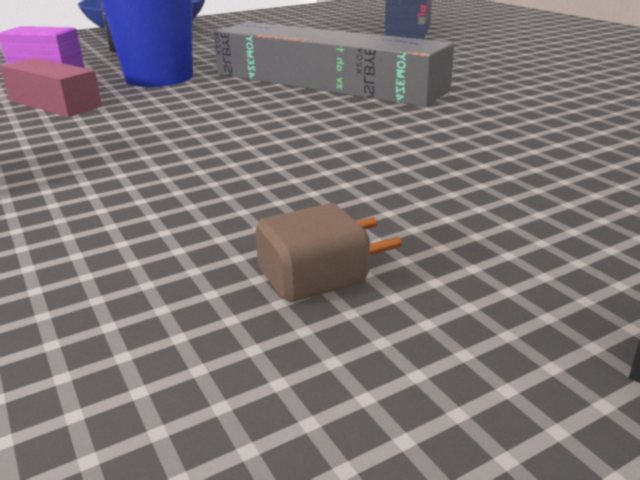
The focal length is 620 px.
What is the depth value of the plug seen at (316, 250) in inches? 8.6
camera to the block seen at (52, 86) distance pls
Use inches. 16.7
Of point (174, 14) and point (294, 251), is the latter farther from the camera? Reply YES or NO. NO
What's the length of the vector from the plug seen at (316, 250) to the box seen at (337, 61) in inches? 10.6
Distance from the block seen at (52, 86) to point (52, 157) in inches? 3.4
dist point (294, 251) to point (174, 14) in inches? 12.7
